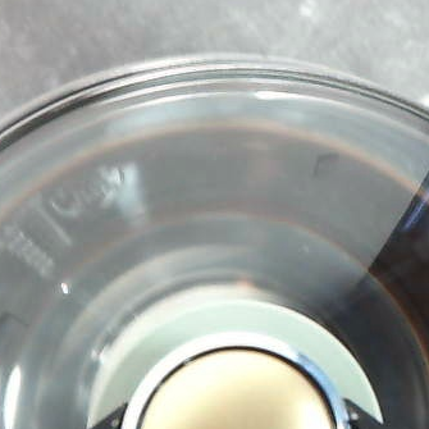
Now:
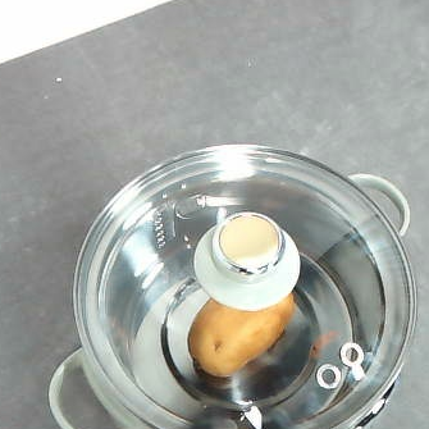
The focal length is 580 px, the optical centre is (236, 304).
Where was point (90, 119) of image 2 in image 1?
out of view
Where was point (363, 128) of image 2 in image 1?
out of view
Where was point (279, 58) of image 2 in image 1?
out of view
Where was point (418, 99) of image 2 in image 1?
out of view
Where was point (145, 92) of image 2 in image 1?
out of view
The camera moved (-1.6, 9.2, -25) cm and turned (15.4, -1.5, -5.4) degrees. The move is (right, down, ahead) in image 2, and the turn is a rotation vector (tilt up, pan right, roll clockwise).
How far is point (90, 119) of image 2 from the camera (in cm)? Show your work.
Match in image 1: out of view, so can't triangulate
Depth ~ 64.5 cm
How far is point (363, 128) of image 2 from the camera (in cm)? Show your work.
Match in image 1: out of view, so can't triangulate
Depth ~ 64.6 cm
